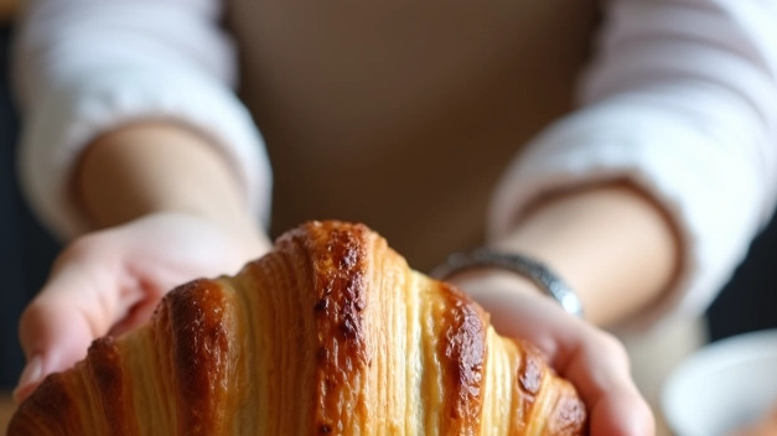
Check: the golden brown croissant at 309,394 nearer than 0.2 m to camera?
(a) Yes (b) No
b

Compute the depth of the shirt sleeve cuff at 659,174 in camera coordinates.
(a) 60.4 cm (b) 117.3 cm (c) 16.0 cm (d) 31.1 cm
a

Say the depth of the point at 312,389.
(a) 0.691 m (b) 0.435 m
b

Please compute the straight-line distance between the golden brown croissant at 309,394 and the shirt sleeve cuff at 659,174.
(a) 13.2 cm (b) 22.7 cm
b

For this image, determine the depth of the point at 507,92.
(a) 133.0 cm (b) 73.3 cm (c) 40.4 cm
b

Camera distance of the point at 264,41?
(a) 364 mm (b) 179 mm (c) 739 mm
c

